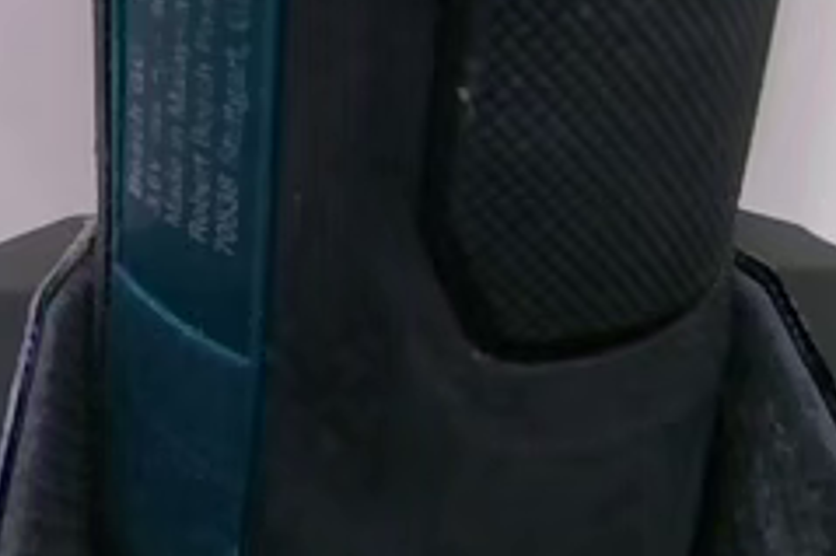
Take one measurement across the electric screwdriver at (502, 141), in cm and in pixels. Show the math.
Real size ≈ 3.2 cm
Edge pixels: (103, 141), (746, 141)
Size in the image = 746 - 103 = 643 px
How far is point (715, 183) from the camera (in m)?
0.068
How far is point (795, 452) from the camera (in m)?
0.072
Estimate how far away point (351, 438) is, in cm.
6.7
